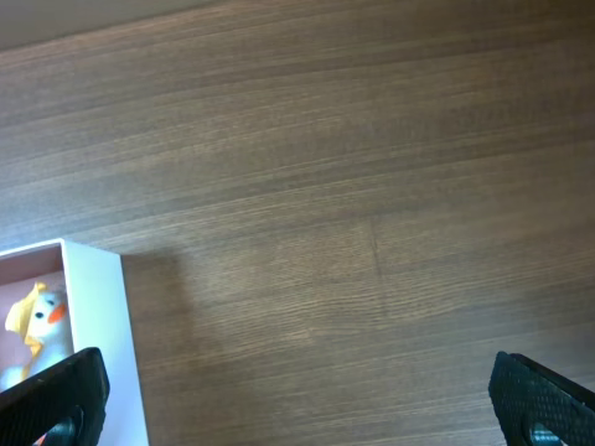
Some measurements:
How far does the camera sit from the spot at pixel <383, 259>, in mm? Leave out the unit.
385
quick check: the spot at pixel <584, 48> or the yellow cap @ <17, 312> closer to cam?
yellow cap @ <17, 312>
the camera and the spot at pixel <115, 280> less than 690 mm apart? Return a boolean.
true
